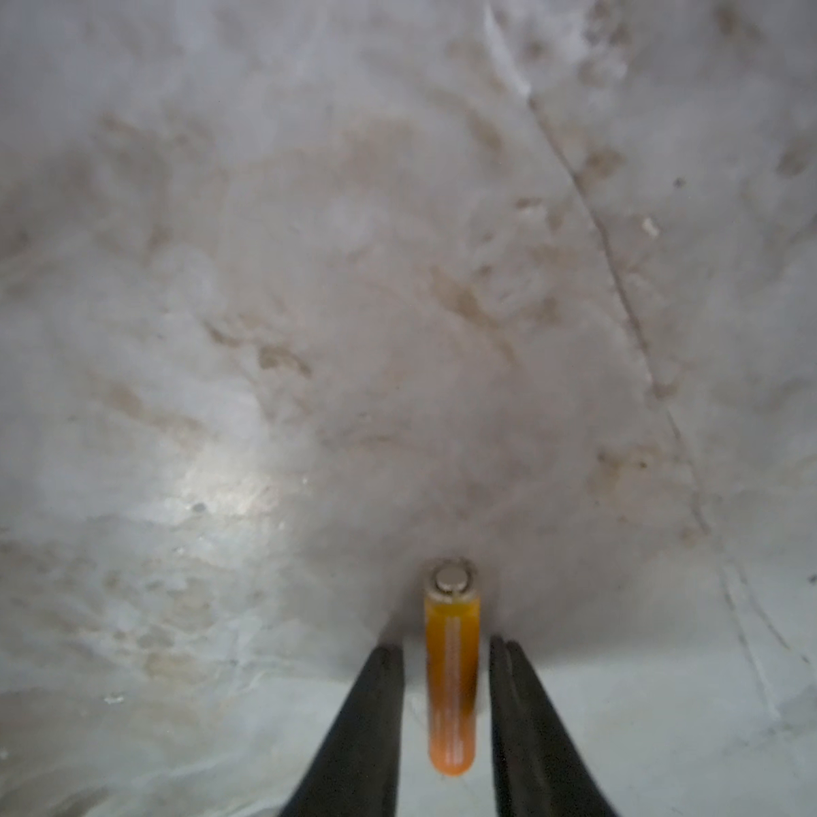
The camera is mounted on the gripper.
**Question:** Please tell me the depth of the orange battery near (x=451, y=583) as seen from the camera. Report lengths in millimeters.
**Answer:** About 84 mm

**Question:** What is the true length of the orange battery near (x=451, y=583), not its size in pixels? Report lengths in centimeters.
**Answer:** About 4.4 cm

